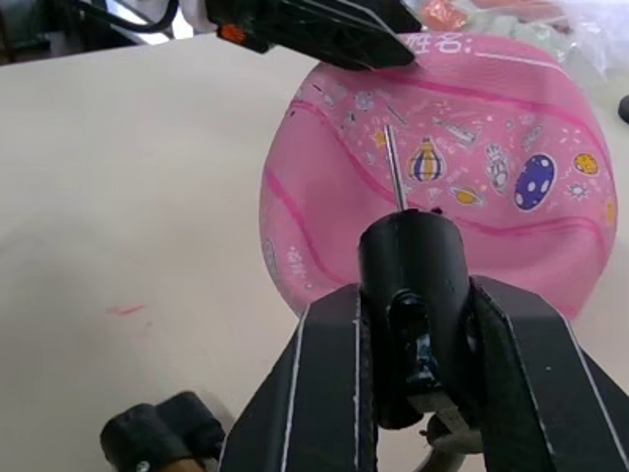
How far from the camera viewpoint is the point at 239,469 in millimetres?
62

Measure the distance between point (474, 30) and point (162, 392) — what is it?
1.749ft

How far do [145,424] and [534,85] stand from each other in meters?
0.227

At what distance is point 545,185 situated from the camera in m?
0.253

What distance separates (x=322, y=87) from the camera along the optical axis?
316 millimetres

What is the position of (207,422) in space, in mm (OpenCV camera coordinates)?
(-47, 82, 272)

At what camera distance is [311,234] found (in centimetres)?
27.9

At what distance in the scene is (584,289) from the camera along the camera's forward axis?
0.817 ft

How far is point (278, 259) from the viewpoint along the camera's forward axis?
269 mm

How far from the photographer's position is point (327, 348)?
75mm

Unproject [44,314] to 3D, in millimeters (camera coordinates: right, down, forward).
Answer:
(-156, 46, 364)

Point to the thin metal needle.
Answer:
[394,171]

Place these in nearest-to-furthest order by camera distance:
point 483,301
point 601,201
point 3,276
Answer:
point 483,301
point 601,201
point 3,276

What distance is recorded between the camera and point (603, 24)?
2.010 feet

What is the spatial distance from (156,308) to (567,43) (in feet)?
1.577

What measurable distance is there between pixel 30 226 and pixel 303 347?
41.0 centimetres

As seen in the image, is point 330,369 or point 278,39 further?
point 278,39

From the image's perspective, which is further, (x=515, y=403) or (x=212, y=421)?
(x=212, y=421)
